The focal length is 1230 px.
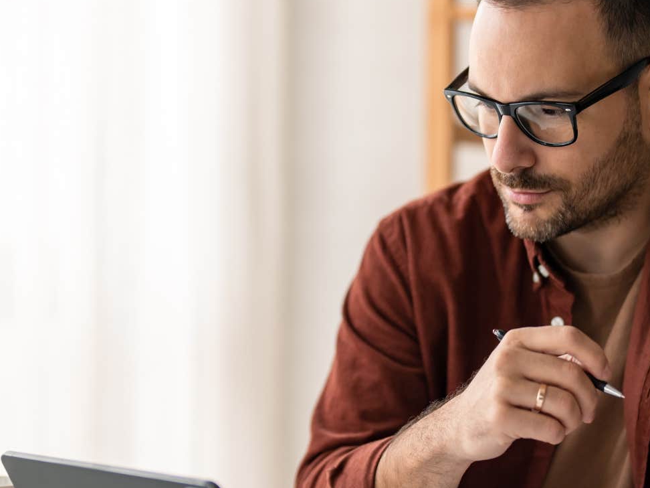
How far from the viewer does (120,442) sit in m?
2.49

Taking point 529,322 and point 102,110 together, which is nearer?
point 529,322

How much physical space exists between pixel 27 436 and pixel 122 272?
1.47 feet

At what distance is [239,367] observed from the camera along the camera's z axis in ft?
9.50

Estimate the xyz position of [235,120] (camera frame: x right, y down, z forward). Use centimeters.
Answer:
(-21, -28, 286)

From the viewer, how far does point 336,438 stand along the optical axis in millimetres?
1415

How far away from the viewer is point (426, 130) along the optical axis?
256cm

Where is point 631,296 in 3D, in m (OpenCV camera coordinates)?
(0.37, 0.06, 1.49)

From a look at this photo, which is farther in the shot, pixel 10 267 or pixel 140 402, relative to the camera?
pixel 140 402

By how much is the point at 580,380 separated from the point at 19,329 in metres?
1.37

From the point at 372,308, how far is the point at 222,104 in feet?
4.56

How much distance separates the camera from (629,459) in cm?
141

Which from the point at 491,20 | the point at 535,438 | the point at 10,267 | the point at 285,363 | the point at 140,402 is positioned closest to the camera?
the point at 535,438

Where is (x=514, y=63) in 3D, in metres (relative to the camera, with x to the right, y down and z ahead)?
(0.21, -0.20, 1.34)

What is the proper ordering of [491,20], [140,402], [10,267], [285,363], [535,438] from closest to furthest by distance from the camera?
[535,438] → [491,20] → [10,267] → [140,402] → [285,363]

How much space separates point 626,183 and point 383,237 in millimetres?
312

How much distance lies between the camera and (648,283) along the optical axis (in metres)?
1.42

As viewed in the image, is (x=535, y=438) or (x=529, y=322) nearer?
(x=535, y=438)

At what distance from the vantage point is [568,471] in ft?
4.76

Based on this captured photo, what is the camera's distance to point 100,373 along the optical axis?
7.95 feet

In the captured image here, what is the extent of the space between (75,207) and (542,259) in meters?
1.12

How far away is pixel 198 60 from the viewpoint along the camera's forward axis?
108 inches

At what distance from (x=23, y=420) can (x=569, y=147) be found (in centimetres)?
120
